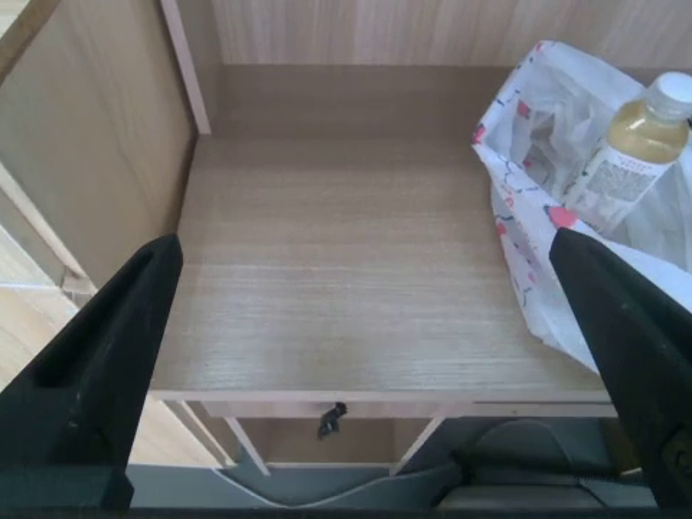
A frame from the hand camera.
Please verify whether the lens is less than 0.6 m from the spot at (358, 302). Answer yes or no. Yes
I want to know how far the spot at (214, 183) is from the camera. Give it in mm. Estimated at 542 mm.
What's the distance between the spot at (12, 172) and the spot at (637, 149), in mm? Estimated: 472 mm.
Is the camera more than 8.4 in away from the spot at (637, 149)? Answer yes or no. Yes
